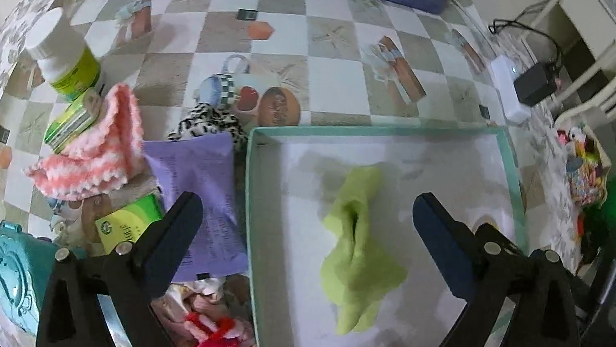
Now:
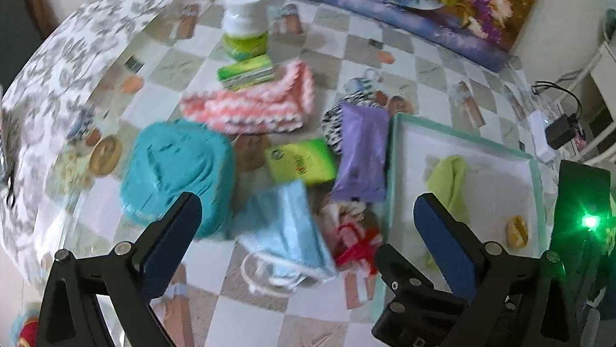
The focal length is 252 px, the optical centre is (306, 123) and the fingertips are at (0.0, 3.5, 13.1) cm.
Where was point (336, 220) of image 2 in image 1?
[183, 307]
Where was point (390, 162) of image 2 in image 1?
[246, 215]
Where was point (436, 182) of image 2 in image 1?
[340, 216]
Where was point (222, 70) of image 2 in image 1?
[51, 127]
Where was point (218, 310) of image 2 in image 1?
out of view
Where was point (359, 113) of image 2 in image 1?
[168, 164]
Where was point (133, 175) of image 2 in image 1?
out of view
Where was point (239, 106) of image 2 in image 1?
[60, 175]
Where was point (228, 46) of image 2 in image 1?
[56, 90]
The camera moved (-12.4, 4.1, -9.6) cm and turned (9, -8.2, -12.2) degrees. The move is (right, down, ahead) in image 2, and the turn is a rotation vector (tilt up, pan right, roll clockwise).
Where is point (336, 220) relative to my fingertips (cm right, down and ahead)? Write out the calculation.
Match in image 1: (183, 307)
Lens distortion: too large to triangulate
Depth by eye ≈ 21.3 cm
Right of the camera ≈ 2.7 cm
Down from the camera ≈ 8.7 cm
Offset = (right, down, depth) - fingertips = (2.7, 8.7, 21.3) - (0.0, 3.5, 13.1) = (2.7, 5.2, 8.2) cm
Between the fingers? no
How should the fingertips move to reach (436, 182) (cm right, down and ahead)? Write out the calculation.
Match in image 1: (340, 216)
Lens distortion: noticeable, but triangulation still works here
With the camera's turn undone = (340, 216) rotated by (-9, 8.2, 12.2) degrees = (354, 277)
Disparity in y = 277 - 182 = 95 px
Pixels from centre = 277 - 123 = 154 px
Depth = (focal length × move down - pixels from centre × move ahead) / disparity = (252 × 4.1 - 154 × (-9.6)) / 95 = (1033.2 - (-1478.4)) / 95 = 2511.6 / 95 = 26.4 cm
Right of the camera ≈ 15.5 cm
Down from the camera ≈ 7.1 cm
Offset = (right, down, depth) - fingertips = (15.5, 7.1, 26.4) - (0.0, 3.5, 13.1) = (15.5, 3.6, 13.3) cm
Between the fingers? no
